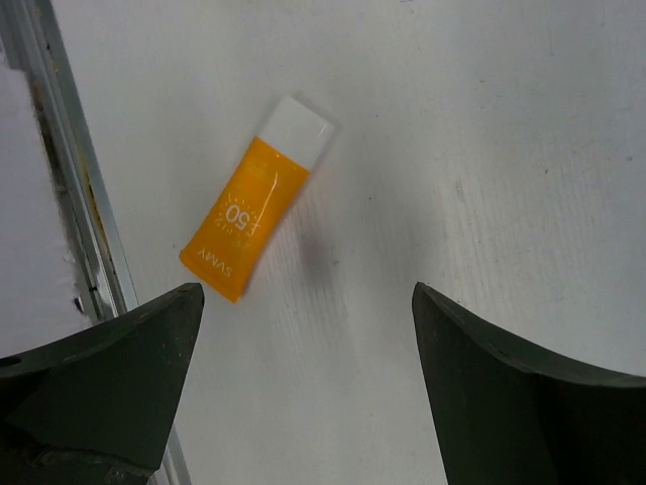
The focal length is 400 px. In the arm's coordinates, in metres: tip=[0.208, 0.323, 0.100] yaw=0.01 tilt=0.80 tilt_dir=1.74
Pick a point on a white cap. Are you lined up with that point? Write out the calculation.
White cap: at (297, 131)
Spot straight below the gripper: (335, 263)
Offset right in the image ~ -0.017 m
Offset up in the image ~ 0.071 m
Image right, in the arm's axes = (cos(yaw), sin(yaw)) = (cos(0.01), sin(0.01)) = (1.000, 0.010)
Image up, in the arm's axes = (-sin(yaw), cos(yaw)) = (-0.010, 1.000)
Move = offset right * image right + offset up * image up = -0.017 * (1.000, 0.010) + 0.071 * (-0.010, 1.000) = (-0.018, 0.071) m
Target = tip + move = (0.208, 0.323) + (-0.018, 0.071) = (0.190, 0.394) m
Distance to move = sqrt((-0.018)**2 + 0.071**2) = 0.073 m
Lined up (within 0.02 m)? 0.073 >= 0.02, so no
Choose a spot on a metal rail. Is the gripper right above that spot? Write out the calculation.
Metal rail: at (71, 202)
Spot straight below the gripper: (335, 263)
Offset right in the image ~ -0.178 m
Offset up in the image ~ 0.034 m
Image right, in the arm's axes = (cos(yaw), sin(yaw)) = (cos(0.01), sin(0.01)) = (1.000, 0.010)
Image up, in the arm's axes = (-sin(yaw), cos(yaw)) = (-0.010, 1.000)
Move = offset right * image right + offset up * image up = -0.178 * (1.000, 0.010) + 0.034 * (-0.010, 1.000) = (-0.178, 0.032) m
Target = tip + move = (0.208, 0.323) + (-0.178, 0.032) = (0.030, 0.355) m
Distance to move = sqrt((-0.178)**2 + 0.032**2) = 0.181 m
Lined up (within 0.02 m)? 0.181 >= 0.02, so no
